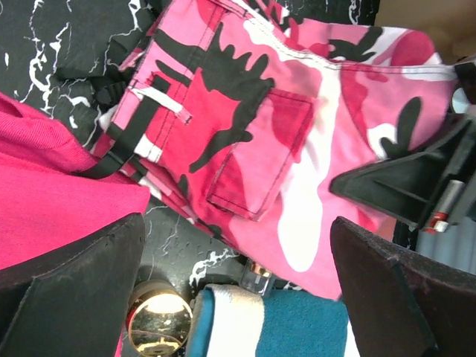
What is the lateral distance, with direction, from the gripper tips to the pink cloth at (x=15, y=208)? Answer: left 169mm
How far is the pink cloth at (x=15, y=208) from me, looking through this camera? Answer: 241mm
